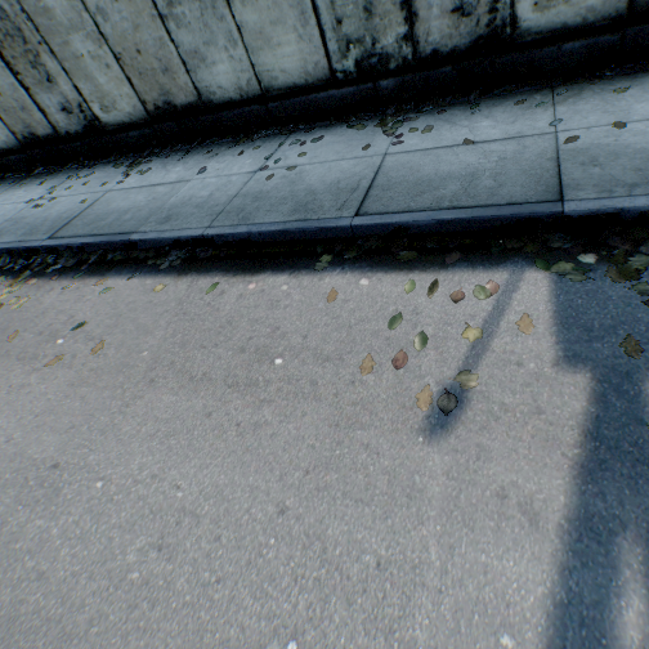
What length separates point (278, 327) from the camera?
3577 mm

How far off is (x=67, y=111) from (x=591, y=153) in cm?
895

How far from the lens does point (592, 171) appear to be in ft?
11.1

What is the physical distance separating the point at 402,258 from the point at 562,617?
273cm

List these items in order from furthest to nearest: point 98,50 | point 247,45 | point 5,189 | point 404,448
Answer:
point 5,189 > point 98,50 > point 247,45 > point 404,448

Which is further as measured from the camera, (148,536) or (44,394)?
(44,394)

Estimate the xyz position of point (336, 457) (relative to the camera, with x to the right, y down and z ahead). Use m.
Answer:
(0.08, 0.81, 2.56)

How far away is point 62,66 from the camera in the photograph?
735 cm

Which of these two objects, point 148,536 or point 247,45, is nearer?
point 148,536

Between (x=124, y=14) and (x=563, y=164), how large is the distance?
6694 mm

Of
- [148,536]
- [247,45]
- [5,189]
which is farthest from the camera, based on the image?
[5,189]

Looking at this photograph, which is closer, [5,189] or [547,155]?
[547,155]

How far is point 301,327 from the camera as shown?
3.48 metres

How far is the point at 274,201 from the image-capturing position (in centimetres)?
488

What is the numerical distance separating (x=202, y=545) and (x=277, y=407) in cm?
91

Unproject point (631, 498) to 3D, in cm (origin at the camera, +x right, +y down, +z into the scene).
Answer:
(146, 83, 189)

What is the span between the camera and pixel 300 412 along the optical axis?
9.45 feet

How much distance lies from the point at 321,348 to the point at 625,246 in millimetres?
2460

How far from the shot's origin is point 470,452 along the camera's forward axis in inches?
90.5

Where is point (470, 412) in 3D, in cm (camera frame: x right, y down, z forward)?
(89, 53, 246)

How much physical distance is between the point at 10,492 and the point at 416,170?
4501 millimetres

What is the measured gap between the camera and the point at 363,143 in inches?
209

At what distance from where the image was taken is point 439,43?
16.6 ft
